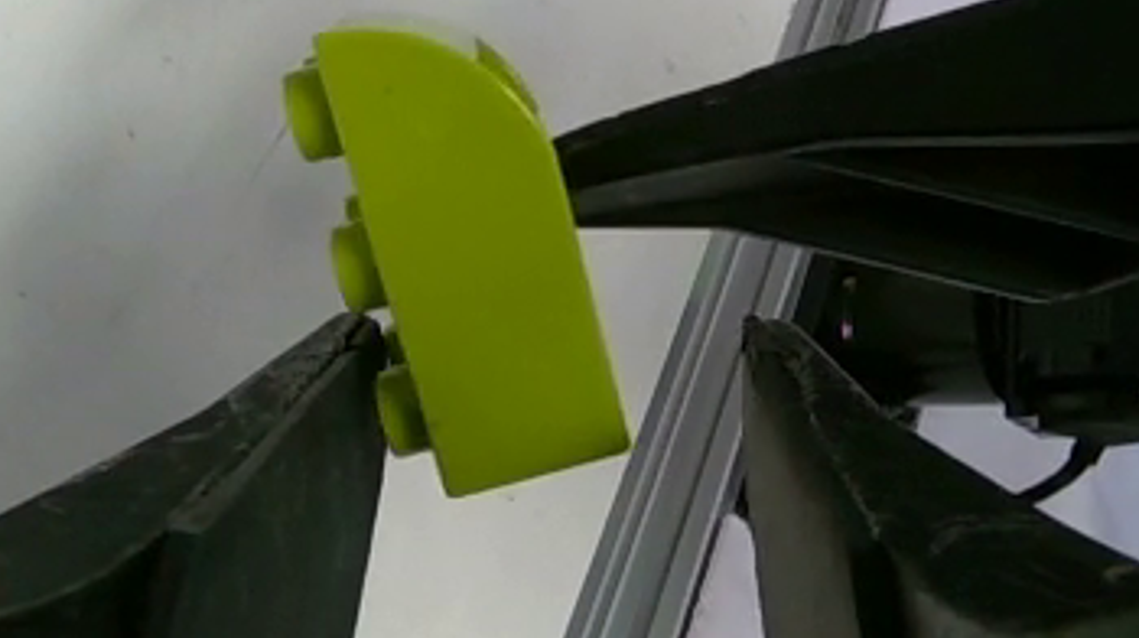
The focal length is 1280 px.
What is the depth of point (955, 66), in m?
0.118
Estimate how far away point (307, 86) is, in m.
0.122
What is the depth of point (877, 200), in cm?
15.5
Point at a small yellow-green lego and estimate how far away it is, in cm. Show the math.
Position in the image: (453, 239)
Opposite edges: (387, 27), (528, 478)
Size in the image = √((528 - 387)² + (478 - 27)²) = 473 px
Physical size ≈ 4.7 cm
Depth = focal length × physical size / size in the image = 1280 × 4.7 / 473 = 12.7 cm
